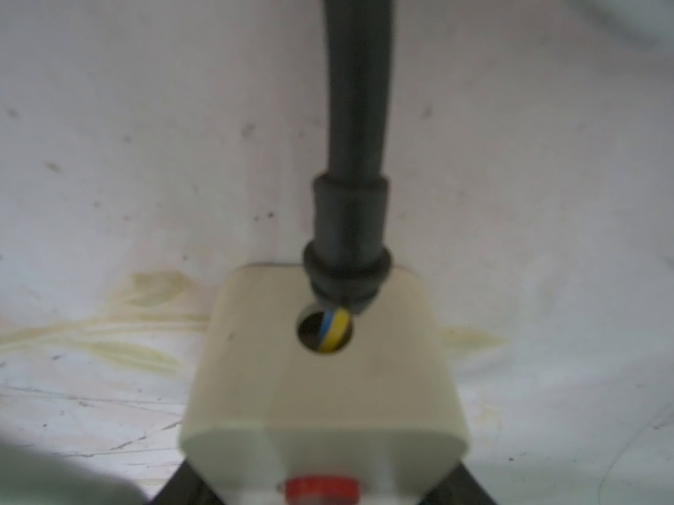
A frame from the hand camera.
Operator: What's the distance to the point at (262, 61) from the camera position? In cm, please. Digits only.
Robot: 3.7
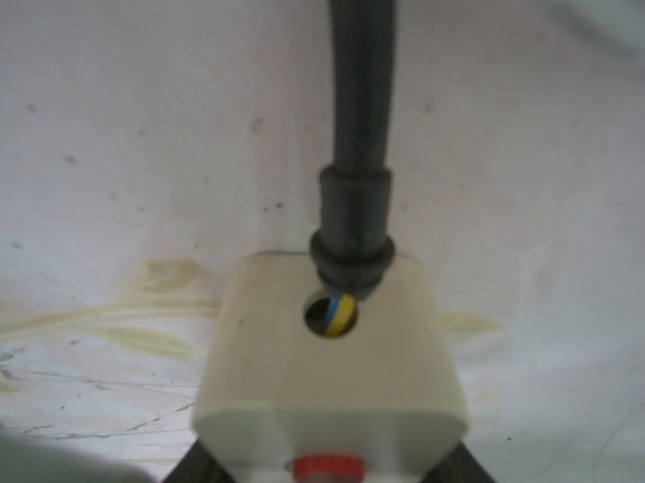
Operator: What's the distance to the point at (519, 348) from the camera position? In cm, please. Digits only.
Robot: 8.6
